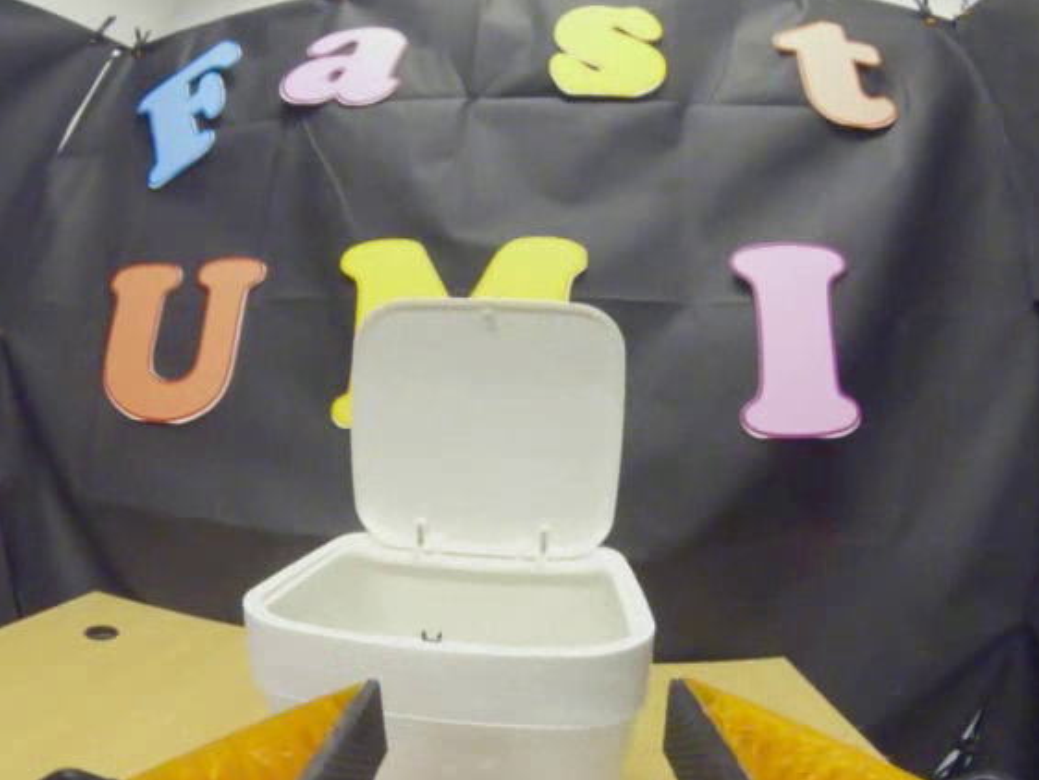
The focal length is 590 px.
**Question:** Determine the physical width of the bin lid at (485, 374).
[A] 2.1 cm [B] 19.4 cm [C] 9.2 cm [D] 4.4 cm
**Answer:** [B]

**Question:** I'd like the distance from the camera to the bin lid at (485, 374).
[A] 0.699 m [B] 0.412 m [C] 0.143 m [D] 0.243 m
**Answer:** [B]

